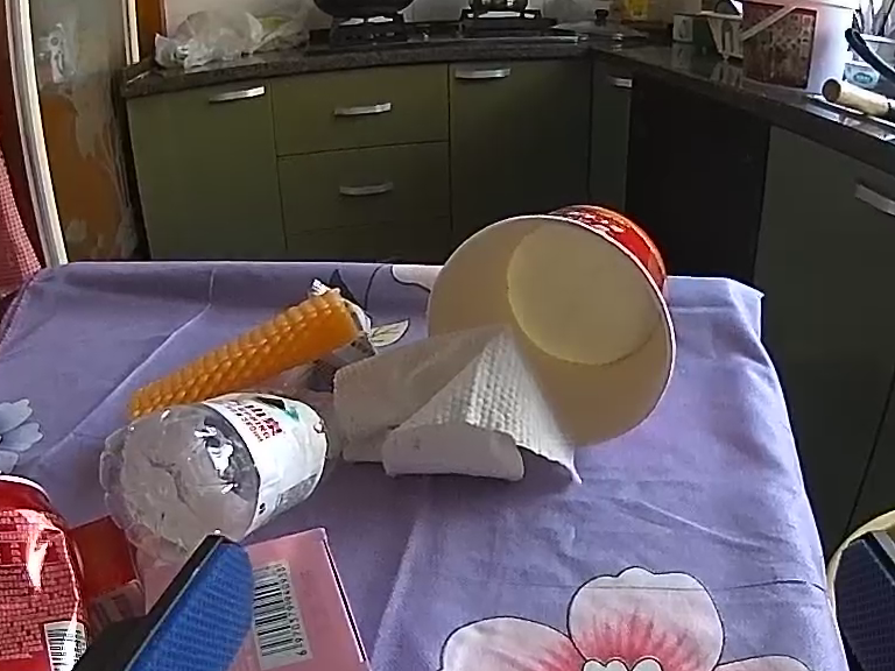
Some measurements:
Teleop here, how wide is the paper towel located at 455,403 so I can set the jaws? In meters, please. 0.070
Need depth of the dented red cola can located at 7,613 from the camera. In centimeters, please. 19.0
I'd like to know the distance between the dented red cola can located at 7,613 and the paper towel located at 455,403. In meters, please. 0.217
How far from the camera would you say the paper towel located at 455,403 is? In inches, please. 13.1
